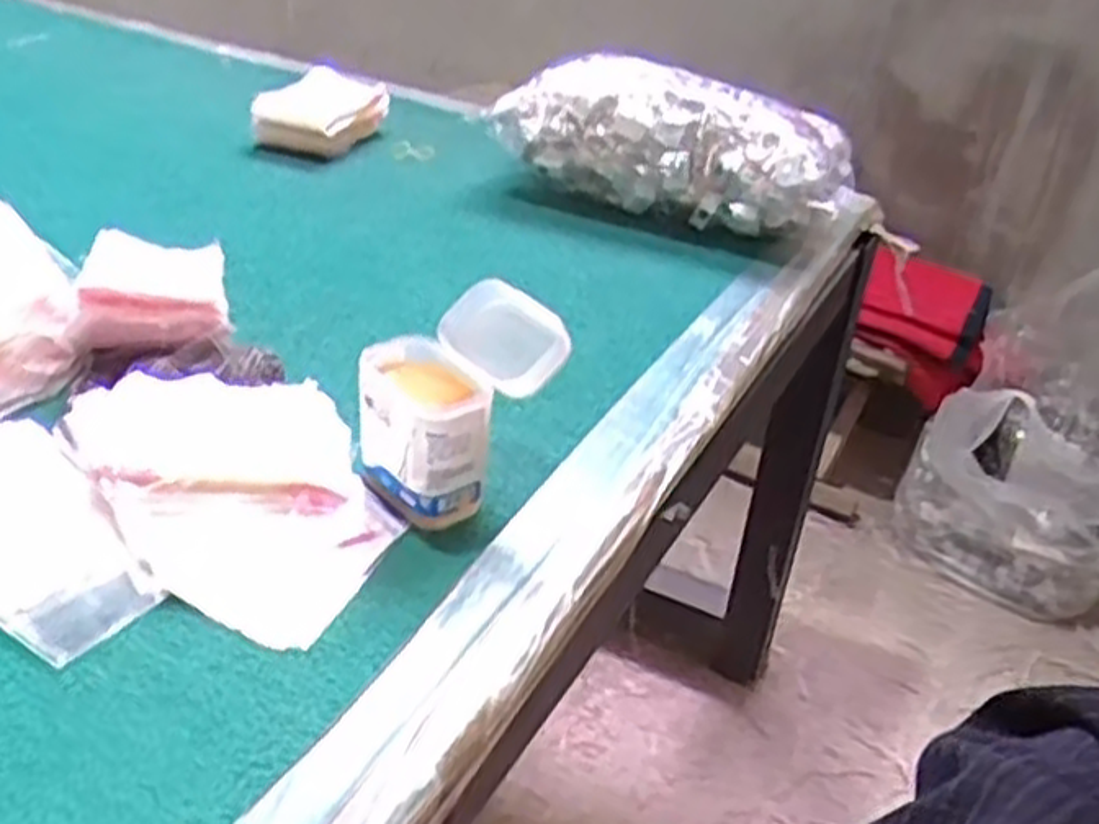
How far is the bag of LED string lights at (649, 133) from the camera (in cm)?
86.3
